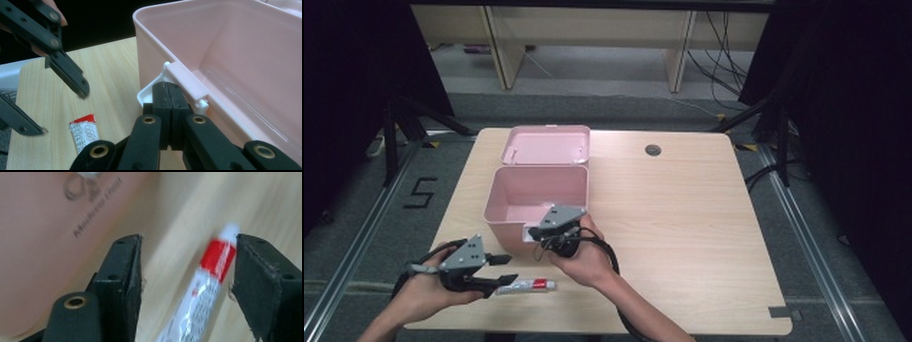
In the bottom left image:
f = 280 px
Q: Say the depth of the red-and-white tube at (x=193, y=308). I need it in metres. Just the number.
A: 0.17
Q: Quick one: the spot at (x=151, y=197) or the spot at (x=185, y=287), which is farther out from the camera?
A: spot at (x=151, y=197)
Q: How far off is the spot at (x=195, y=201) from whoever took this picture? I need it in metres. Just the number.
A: 0.23
